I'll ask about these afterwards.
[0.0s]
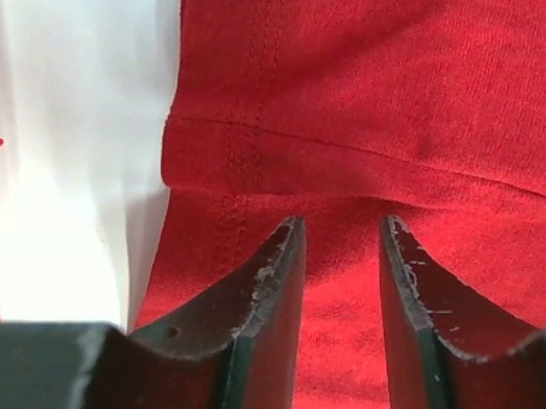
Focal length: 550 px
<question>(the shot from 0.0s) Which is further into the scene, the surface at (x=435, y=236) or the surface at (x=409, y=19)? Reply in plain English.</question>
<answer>That's the surface at (x=435, y=236).</answer>
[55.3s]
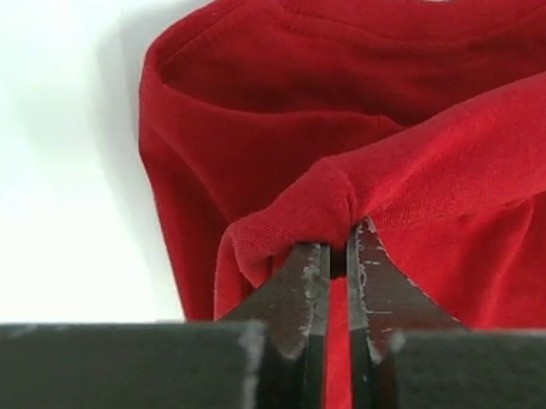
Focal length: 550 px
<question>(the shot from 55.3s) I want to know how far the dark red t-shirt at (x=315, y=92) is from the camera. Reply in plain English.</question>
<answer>I'd say 197 millimeters.</answer>
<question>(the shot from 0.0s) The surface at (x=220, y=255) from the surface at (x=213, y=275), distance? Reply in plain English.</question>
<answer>About 8 millimeters, straight-line.</answer>
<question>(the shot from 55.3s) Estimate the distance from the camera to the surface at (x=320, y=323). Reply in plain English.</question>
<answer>Around 83 millimeters.</answer>
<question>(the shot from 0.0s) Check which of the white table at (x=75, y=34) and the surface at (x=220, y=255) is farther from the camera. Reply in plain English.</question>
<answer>The surface at (x=220, y=255).</answer>
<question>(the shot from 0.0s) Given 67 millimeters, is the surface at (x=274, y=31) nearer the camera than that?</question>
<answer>No</answer>
